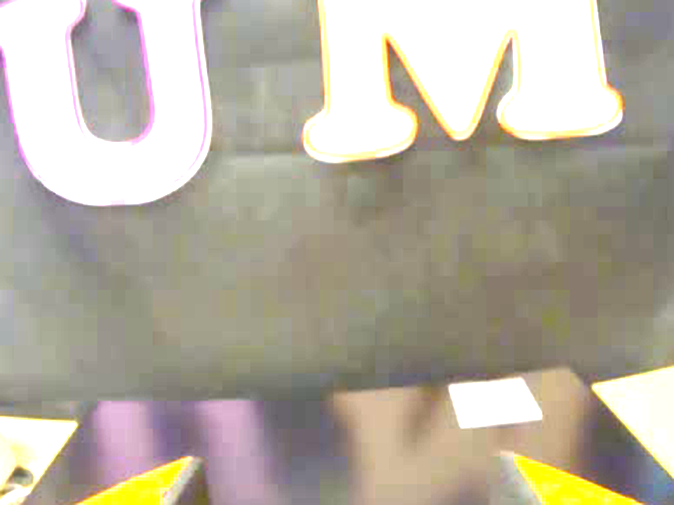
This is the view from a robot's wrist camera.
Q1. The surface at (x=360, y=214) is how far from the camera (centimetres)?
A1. 57.8

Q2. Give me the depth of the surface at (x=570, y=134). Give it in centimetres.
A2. 54.3

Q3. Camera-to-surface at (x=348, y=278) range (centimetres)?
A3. 60.4

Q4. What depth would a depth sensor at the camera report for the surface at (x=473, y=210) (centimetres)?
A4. 57.3

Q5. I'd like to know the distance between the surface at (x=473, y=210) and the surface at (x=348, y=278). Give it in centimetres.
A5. 15.5

